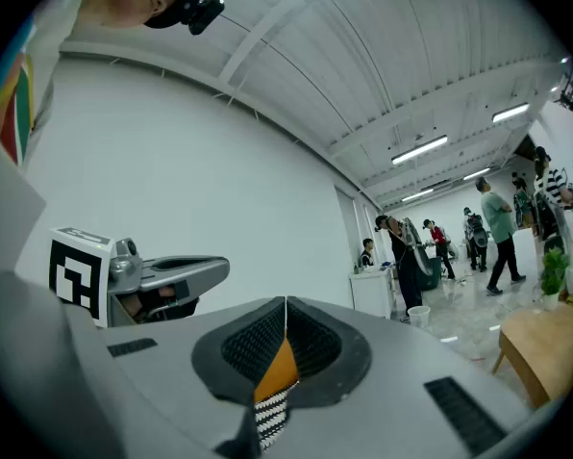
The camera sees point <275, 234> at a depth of 118.5 cm.
